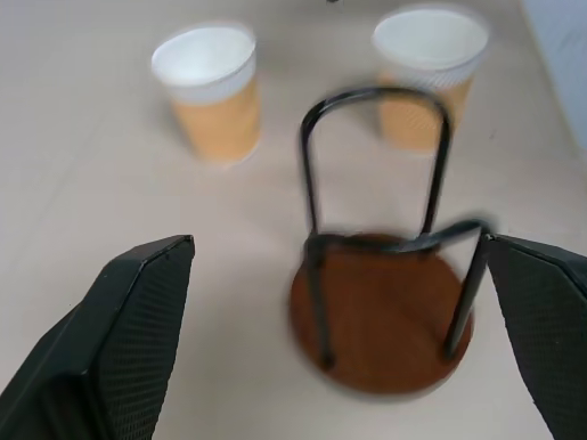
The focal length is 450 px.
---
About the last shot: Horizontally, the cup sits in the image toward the left.
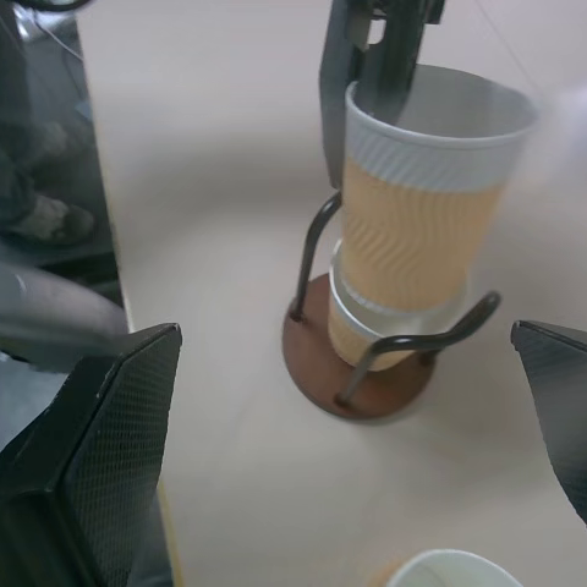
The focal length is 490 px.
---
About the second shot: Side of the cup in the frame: right.
